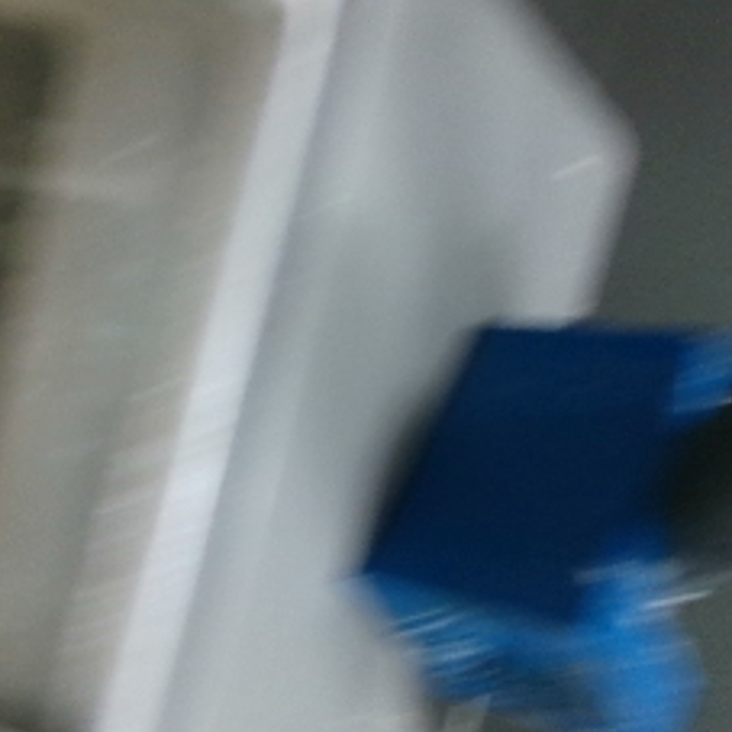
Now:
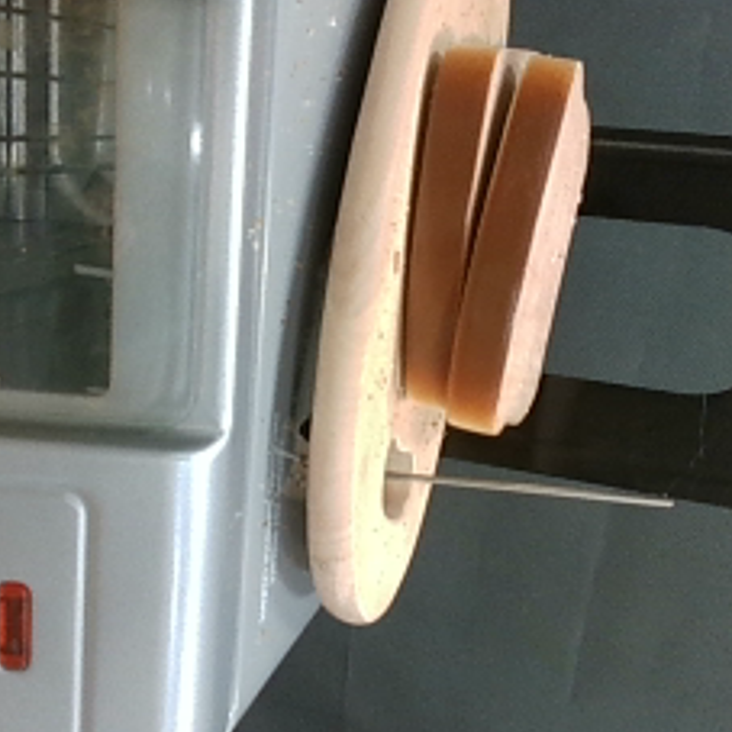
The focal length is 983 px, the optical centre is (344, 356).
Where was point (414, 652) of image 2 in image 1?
out of view
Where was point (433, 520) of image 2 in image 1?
out of view
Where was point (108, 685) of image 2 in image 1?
out of view
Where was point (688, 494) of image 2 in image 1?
out of view
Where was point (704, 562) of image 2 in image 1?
out of view
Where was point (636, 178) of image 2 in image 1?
out of view
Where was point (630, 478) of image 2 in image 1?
out of view
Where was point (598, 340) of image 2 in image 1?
out of view
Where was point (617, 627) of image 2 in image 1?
out of view
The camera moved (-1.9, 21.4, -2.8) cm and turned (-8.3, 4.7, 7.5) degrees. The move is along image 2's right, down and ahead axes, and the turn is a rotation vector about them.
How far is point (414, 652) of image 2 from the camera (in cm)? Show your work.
Same point in image 1: out of view, so can't triangulate
Depth by eye ≈ 54.6 cm
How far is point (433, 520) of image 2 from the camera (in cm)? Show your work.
Same point in image 1: out of view, so can't triangulate
Depth by eye ≈ 52.3 cm
